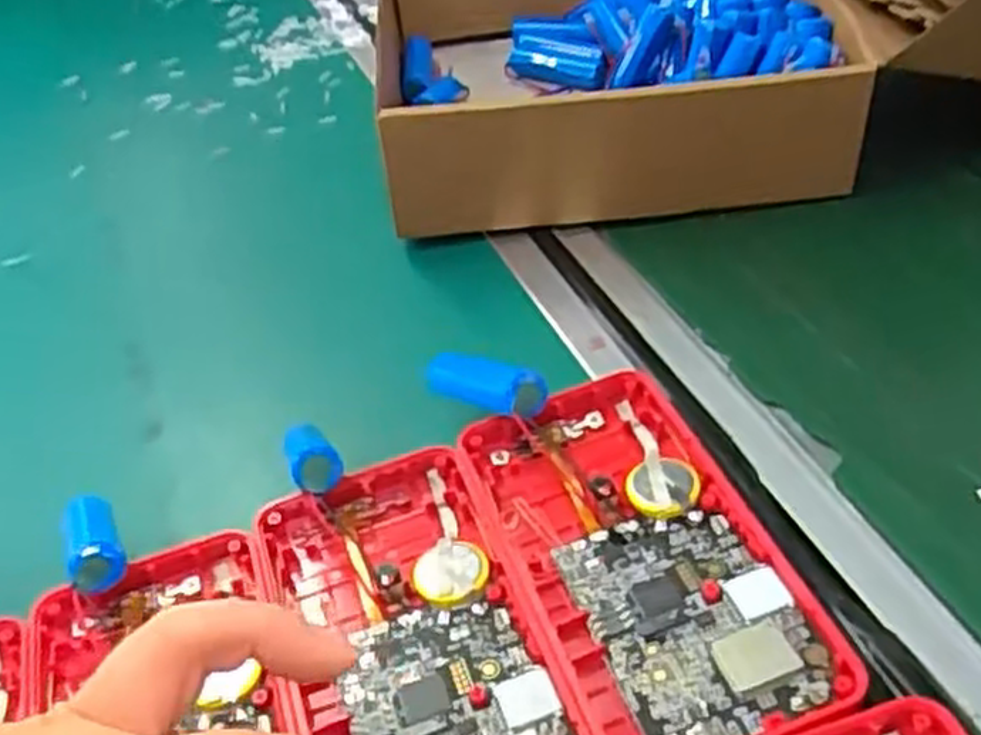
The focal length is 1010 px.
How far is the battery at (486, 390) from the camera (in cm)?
31.1
